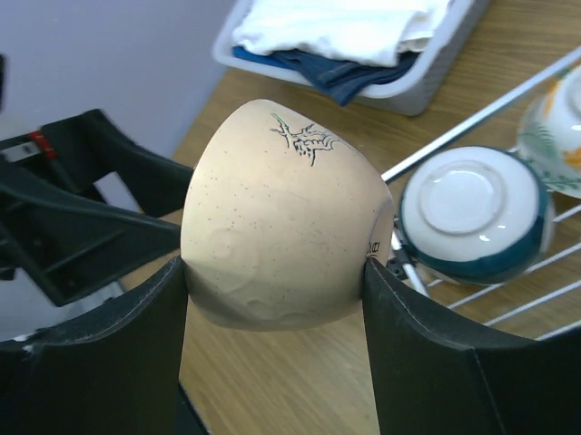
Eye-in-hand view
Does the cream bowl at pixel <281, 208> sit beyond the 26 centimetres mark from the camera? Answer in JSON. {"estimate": false}
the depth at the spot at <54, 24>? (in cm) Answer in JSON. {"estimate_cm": 52.8}
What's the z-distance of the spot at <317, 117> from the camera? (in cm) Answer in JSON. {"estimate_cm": 51.1}
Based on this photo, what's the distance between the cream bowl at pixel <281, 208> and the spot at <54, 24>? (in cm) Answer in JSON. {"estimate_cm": 60.7}
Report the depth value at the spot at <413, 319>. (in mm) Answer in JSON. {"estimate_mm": 82}
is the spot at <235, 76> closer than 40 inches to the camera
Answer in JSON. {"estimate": true}
